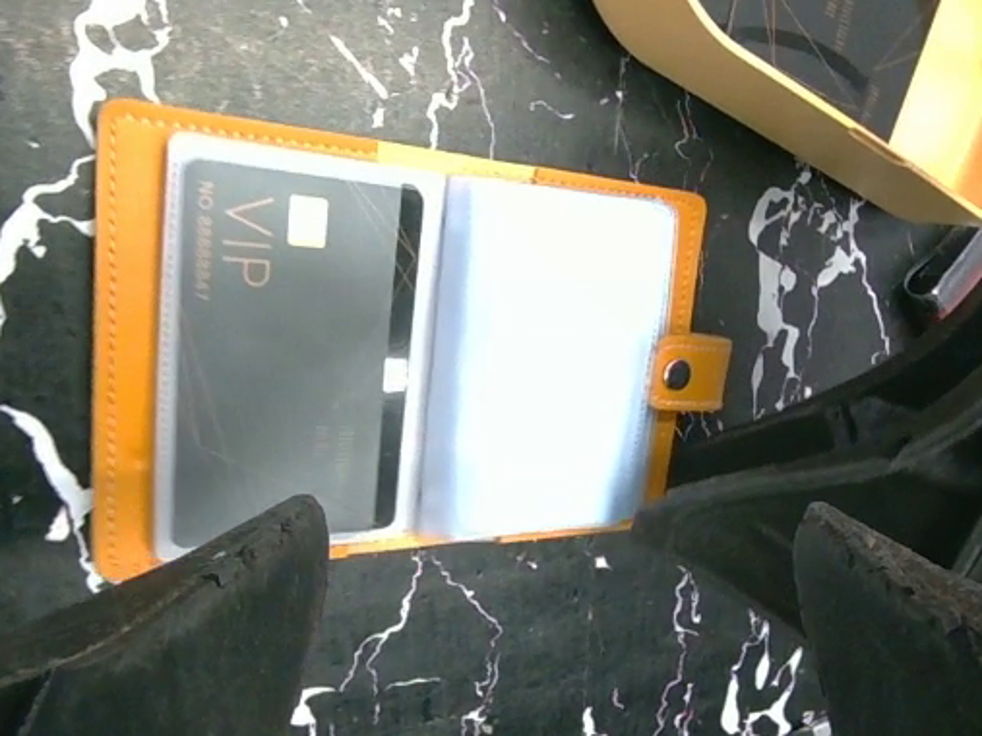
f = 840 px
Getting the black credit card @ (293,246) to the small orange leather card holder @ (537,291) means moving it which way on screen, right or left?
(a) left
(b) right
b

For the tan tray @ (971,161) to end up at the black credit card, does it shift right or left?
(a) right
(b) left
b

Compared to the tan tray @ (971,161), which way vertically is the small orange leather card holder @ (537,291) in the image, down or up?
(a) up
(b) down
b

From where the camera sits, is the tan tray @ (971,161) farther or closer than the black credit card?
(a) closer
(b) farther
b

